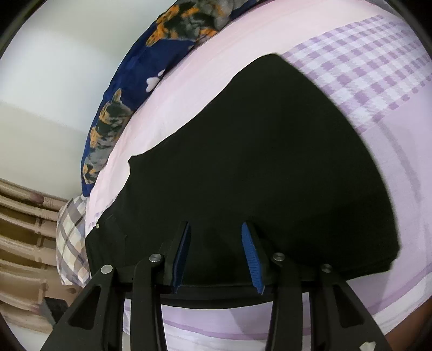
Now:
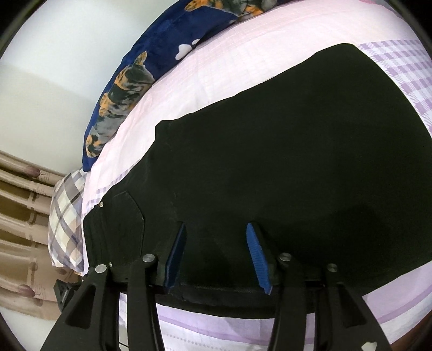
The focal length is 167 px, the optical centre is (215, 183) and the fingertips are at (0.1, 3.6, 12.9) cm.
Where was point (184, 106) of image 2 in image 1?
[150, 141]
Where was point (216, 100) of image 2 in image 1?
[172, 132]
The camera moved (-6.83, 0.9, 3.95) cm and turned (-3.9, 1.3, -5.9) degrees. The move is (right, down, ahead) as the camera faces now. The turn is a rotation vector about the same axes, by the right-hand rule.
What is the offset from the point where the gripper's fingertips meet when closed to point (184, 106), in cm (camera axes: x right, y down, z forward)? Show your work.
Match in image 1: (150, 141)
Lens distortion: too large to triangulate
Estimated depth ≈ 24.2 cm
Right of the camera ≈ -4.9 cm
Down from the camera ≈ -12.3 cm
From the fingertips = (right, down, depth) − fingertips = (-4.9, -12.3, 24.2) − (0.1, 3.6, 12.9) = (-5.0, -15.9, 11.3) cm
Is that point where the fingertips would close? no
